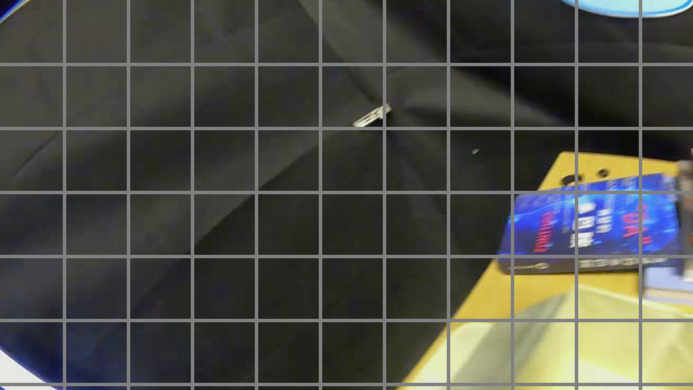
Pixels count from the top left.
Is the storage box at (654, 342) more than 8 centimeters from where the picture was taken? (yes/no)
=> yes
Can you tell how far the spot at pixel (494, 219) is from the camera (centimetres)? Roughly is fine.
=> roughly 96 centimeters
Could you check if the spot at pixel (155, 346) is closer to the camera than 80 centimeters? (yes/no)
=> yes
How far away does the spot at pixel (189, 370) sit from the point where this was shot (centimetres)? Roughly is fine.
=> roughly 62 centimeters
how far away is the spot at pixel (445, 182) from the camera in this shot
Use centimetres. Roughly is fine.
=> roughly 95 centimeters
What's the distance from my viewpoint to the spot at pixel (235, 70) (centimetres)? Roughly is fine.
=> roughly 71 centimeters
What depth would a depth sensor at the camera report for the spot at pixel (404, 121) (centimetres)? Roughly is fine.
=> roughly 89 centimeters
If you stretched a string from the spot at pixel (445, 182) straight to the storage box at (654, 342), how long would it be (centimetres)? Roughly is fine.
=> roughly 78 centimeters
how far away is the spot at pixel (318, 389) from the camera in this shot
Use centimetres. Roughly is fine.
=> roughly 78 centimeters
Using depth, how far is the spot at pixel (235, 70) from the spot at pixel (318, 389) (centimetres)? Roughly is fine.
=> roughly 91 centimeters
